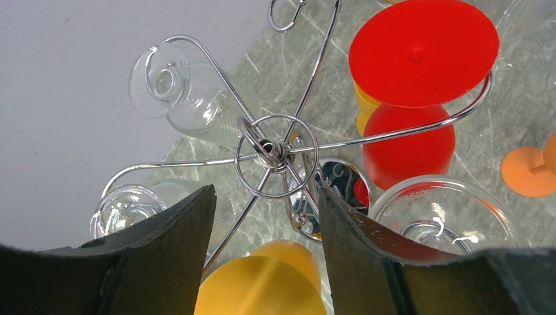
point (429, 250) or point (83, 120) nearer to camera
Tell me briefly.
Point (429, 250) is nearer the lens.
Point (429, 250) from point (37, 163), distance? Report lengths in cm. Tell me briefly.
Roughly 52.1 cm in a straight line.
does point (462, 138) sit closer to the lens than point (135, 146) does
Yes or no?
yes
